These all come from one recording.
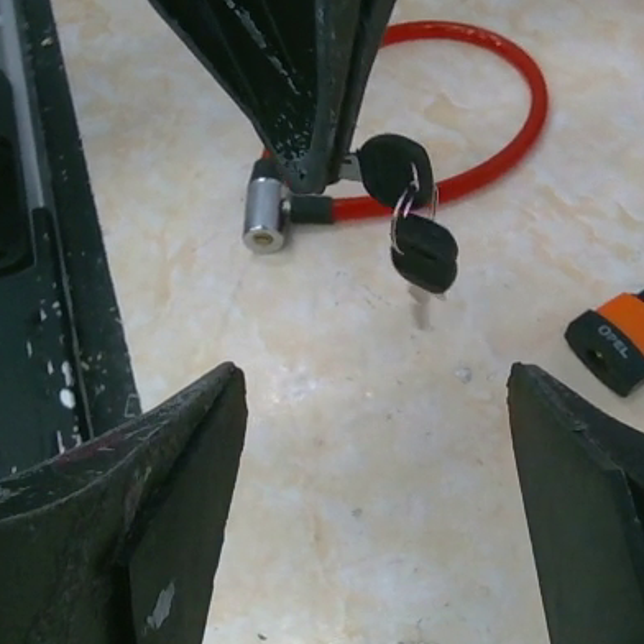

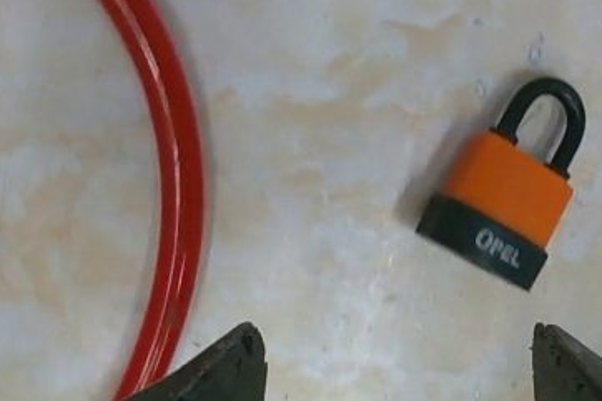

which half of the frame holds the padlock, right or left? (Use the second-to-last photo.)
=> right
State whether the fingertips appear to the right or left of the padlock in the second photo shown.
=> left
